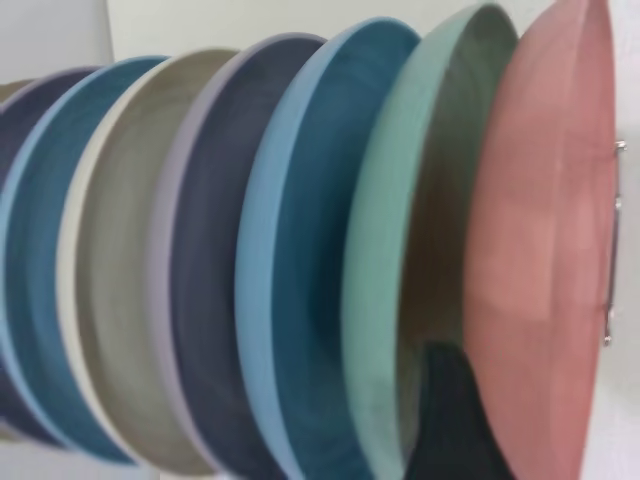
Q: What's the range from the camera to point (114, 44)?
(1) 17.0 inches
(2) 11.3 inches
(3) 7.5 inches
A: 1
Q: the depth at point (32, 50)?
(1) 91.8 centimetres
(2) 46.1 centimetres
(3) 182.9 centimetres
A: 2
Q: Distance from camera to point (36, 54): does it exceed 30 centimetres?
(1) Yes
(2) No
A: 1
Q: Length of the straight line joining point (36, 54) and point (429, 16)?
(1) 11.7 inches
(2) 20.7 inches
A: 1
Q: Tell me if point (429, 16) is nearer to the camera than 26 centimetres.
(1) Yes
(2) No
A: 2
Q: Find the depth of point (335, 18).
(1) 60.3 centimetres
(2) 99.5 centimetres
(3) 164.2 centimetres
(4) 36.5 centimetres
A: 4
